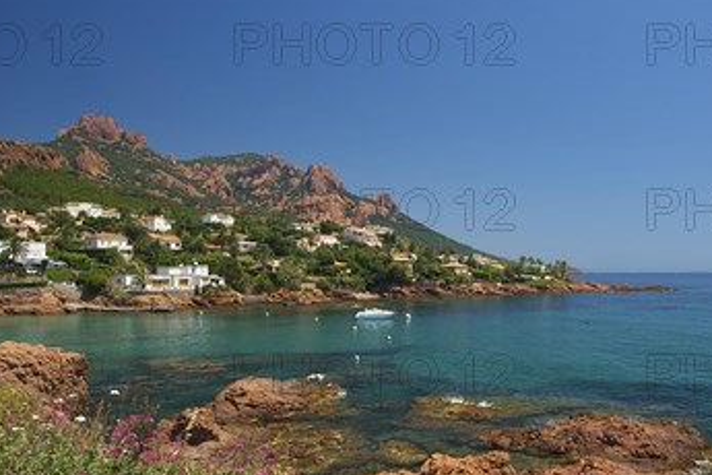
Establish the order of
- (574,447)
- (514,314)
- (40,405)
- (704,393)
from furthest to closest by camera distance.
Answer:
(514,314) → (704,393) → (574,447) → (40,405)

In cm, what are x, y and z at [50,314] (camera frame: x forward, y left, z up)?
(5781, 2917, -796)

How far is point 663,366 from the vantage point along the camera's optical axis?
2642cm

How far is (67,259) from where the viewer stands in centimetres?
7784

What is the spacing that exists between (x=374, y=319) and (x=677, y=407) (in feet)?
122

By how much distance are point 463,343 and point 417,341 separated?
3.41 meters

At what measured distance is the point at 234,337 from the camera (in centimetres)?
4104

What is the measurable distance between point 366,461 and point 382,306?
57355 millimetres

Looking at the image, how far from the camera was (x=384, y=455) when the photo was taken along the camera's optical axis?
14170 mm

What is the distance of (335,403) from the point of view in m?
19.8

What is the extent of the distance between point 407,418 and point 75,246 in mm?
80757

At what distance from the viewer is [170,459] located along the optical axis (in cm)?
587

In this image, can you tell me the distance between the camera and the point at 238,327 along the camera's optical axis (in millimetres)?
47381

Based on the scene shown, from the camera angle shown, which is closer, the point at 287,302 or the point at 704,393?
the point at 704,393

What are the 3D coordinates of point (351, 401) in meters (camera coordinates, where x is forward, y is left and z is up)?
(20.19, 0.03, -6.22)

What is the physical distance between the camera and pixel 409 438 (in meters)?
15.5

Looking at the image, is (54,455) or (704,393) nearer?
(54,455)

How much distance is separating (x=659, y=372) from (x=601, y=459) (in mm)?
15099

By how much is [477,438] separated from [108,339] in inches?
1242

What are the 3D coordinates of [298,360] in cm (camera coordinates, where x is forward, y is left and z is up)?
(3105, 302, -708)

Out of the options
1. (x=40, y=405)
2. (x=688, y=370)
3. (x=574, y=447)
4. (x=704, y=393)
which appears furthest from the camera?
(x=688, y=370)

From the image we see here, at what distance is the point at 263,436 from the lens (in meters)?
15.8

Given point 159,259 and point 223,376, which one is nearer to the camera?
point 223,376
